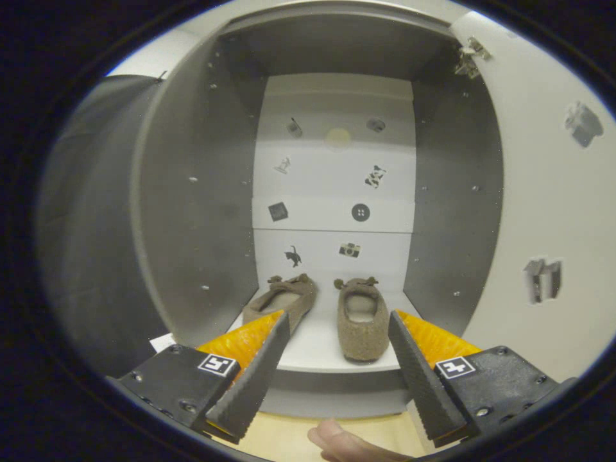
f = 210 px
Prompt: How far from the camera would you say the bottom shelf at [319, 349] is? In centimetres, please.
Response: The camera is separated from the bottom shelf at [319, 349] by 25.3 centimetres.

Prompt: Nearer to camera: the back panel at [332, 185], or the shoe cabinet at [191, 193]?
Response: The nearer to the camera, of the back panel at [332, 185] and the shoe cabinet at [191, 193], is the shoe cabinet.

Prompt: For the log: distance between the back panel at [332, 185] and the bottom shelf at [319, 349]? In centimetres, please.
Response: The direct distance between the back panel at [332, 185] and the bottom shelf at [319, 349] works out to 34.6 centimetres.

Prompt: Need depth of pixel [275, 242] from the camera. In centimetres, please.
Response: Along the camera's viewing axis, pixel [275, 242] is 44.9 centimetres out.

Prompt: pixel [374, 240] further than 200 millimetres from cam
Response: Yes.

